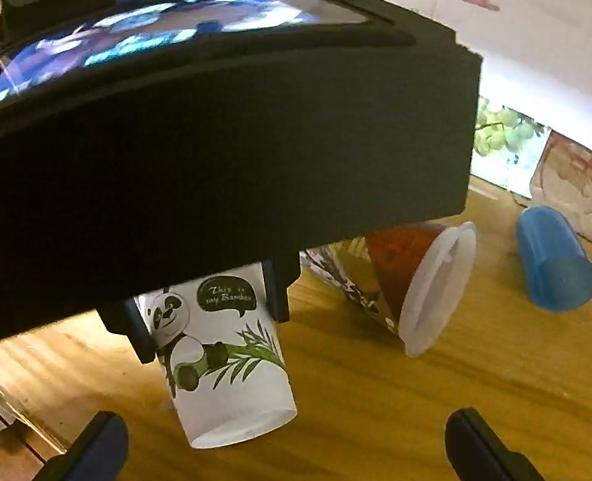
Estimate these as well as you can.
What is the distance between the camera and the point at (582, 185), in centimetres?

44.9 cm

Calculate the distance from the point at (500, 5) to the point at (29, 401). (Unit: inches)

24.8 in

